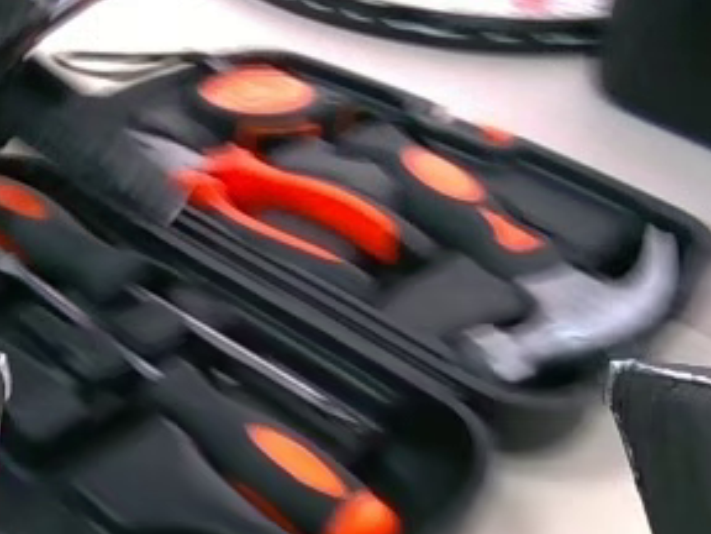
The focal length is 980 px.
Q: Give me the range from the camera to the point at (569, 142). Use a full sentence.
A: The range from the camera to the point at (569, 142) is 49.0 cm.
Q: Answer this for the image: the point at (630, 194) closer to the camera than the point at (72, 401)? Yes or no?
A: No
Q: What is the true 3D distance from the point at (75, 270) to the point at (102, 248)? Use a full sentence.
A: A straight line from the point at (75, 270) to the point at (102, 248) would be 1.4 cm long.
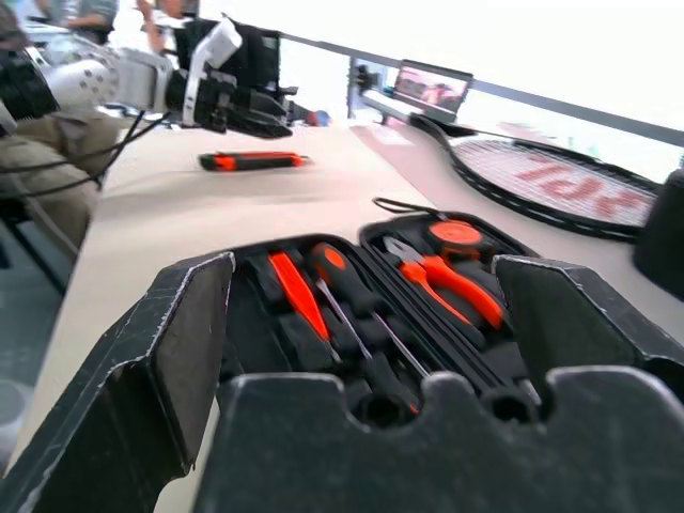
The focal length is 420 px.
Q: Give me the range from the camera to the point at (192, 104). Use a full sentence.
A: The range from the camera to the point at (192, 104) is 46.1 cm.
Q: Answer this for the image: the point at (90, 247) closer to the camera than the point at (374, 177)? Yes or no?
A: Yes
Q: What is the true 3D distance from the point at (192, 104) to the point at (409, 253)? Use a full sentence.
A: A straight line from the point at (192, 104) to the point at (409, 253) would be 28.8 cm long.
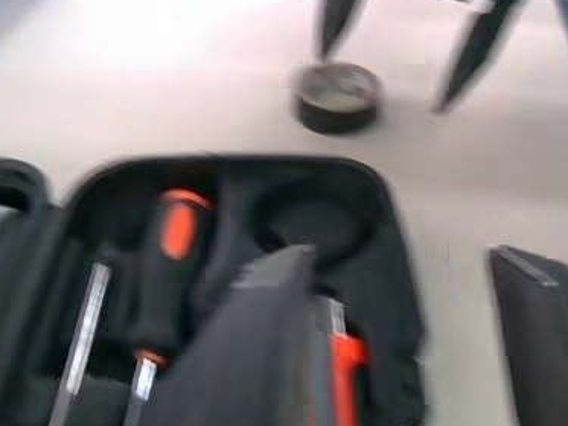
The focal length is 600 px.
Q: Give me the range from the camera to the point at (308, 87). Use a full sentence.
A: The range from the camera to the point at (308, 87) is 33.9 cm.
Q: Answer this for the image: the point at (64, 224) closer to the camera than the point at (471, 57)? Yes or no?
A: Yes
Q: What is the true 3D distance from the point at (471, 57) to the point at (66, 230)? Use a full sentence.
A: A straight line from the point at (471, 57) to the point at (66, 230) would be 20.4 cm long.
